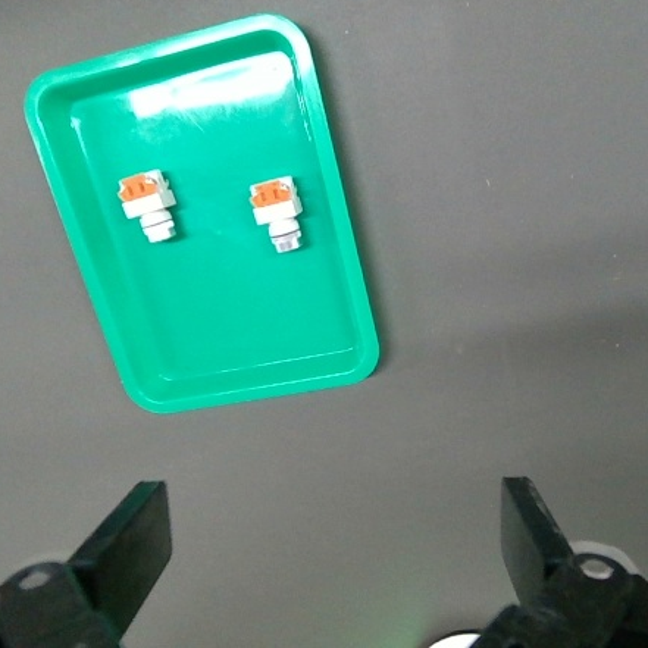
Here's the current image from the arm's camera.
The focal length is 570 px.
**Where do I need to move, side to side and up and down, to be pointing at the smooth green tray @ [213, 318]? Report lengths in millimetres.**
150 to the left, 10 up

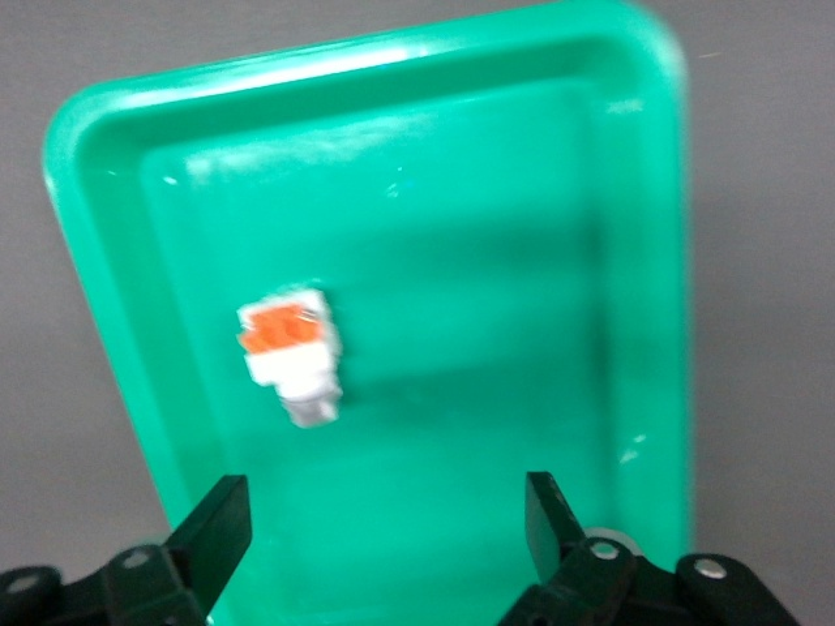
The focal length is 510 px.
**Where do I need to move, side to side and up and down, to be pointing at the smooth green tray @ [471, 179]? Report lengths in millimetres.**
34 to the right, 121 up

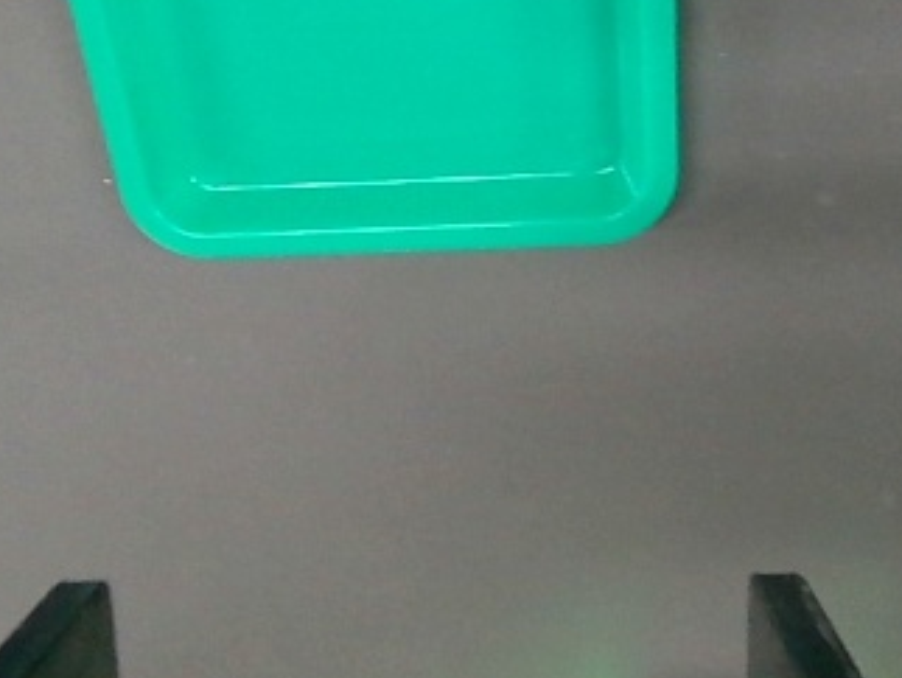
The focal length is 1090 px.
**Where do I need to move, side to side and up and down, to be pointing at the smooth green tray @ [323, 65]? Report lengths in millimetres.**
75 to the left, 113 up

